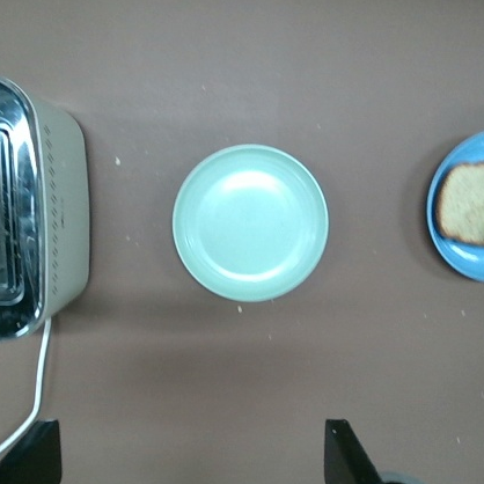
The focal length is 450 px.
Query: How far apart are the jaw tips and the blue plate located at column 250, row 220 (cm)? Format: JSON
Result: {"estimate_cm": 44.1}
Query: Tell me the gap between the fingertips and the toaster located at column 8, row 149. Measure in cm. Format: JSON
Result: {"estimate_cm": 33.5}
